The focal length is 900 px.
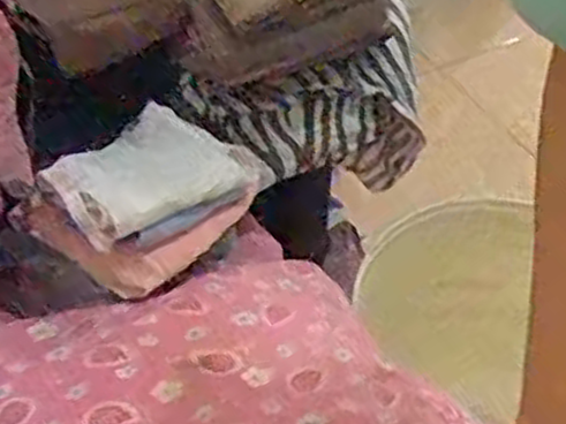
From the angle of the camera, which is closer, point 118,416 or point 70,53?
point 118,416

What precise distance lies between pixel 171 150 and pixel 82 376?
0.201 metres

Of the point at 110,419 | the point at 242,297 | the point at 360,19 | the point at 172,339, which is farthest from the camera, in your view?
the point at 360,19

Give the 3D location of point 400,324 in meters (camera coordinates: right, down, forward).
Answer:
(0.140, 0.134, 1.074)

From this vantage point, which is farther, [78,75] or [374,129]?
[374,129]

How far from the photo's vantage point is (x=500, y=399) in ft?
3.676

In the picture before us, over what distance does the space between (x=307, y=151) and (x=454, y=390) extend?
0.489 m

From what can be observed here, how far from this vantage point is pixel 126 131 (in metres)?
0.672

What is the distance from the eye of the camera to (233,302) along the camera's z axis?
2.030 ft

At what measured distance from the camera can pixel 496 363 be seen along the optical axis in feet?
3.684

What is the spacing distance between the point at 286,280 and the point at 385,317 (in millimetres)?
408

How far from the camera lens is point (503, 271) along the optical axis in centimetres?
113.5

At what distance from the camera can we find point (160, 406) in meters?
0.524

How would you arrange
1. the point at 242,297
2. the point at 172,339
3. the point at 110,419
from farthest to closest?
1. the point at 242,297
2. the point at 172,339
3. the point at 110,419

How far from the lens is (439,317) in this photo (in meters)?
1.095

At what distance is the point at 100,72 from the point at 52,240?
128 mm

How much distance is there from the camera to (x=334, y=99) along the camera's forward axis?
2.393 ft

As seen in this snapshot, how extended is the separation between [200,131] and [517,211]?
556mm

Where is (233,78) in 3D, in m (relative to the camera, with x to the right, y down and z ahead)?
(-0.038, -0.101, 0.687)

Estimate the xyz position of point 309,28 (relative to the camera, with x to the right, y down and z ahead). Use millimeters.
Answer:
(20, -138, 683)

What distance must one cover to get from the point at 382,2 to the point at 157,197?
0.231 m

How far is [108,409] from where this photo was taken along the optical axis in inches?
20.62

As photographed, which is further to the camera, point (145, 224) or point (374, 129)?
point (374, 129)
